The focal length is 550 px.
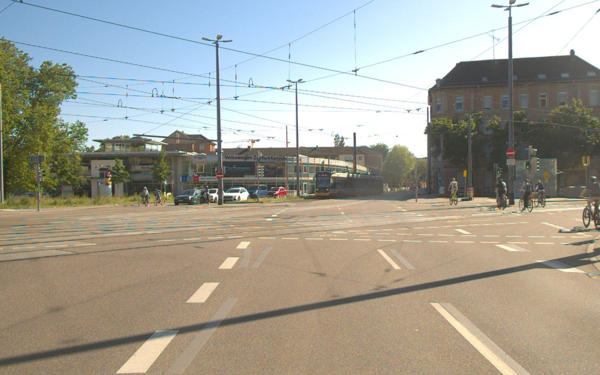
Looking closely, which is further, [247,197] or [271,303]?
[247,197]

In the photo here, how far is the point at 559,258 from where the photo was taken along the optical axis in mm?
12248

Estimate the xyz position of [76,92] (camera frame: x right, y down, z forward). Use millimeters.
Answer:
(-30366, -12280, 75003)

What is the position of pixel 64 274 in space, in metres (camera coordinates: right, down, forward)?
(-4.24, 1.50, 9.95)

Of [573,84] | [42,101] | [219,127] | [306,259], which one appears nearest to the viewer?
[306,259]

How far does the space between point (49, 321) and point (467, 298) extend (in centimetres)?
559

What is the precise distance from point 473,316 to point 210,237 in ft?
35.1

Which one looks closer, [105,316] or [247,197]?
[105,316]

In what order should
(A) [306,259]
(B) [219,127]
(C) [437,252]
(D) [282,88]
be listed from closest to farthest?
(A) [306,259] < (C) [437,252] < (D) [282,88] < (B) [219,127]

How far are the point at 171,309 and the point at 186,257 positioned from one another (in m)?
4.96

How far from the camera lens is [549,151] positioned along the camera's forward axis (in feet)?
230

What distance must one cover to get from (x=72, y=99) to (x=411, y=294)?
71.9 m

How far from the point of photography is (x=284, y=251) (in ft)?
43.3

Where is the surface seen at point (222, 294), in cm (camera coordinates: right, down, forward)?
(-115, 152, 813)

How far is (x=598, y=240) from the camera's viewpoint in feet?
52.0

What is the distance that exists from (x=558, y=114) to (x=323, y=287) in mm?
69358

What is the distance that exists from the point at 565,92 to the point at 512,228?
6748cm

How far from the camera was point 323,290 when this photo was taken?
856 cm

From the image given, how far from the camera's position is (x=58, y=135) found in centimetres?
6668

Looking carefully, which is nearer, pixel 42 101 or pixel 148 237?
pixel 148 237

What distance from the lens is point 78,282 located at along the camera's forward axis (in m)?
9.13

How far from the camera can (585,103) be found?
77173 millimetres

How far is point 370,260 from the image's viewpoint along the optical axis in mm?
11706
